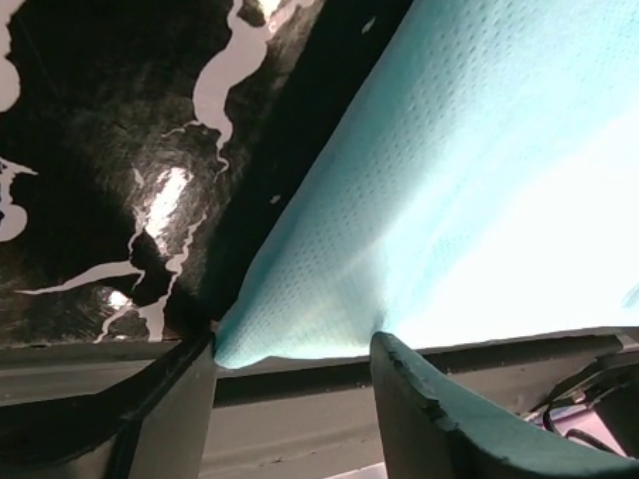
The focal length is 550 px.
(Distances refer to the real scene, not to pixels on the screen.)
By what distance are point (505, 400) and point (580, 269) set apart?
23.1 centimetres

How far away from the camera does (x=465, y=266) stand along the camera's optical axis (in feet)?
0.496

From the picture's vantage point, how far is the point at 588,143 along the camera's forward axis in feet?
0.423

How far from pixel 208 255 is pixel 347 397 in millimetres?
138

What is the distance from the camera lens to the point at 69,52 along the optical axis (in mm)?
73

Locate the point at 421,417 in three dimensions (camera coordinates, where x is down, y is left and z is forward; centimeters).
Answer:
(3.1, -1.8, 9.4)

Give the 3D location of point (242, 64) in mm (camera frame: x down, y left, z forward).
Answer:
(-27, 12, 86)

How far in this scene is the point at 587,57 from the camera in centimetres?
10.6

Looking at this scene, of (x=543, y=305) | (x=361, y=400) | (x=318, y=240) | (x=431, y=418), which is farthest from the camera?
(x=361, y=400)

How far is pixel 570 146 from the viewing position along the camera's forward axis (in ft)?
0.417

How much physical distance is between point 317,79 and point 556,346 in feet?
1.006

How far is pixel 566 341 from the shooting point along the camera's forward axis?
356 millimetres

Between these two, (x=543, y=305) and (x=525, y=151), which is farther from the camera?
(x=543, y=305)

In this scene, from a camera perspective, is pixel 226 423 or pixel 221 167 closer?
pixel 221 167

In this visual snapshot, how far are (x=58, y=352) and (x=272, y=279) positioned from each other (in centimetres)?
5.5

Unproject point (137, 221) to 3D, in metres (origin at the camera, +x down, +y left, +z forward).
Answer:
(-0.003, 0.034, 0.102)

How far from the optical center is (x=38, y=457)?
0.202ft

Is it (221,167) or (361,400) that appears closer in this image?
(221,167)

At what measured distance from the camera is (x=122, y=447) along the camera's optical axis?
79mm

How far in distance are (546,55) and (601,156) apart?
0.152ft

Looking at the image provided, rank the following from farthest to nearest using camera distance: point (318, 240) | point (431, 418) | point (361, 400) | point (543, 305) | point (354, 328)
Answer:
point (361, 400)
point (543, 305)
point (354, 328)
point (318, 240)
point (431, 418)

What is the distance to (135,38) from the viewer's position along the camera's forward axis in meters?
0.075
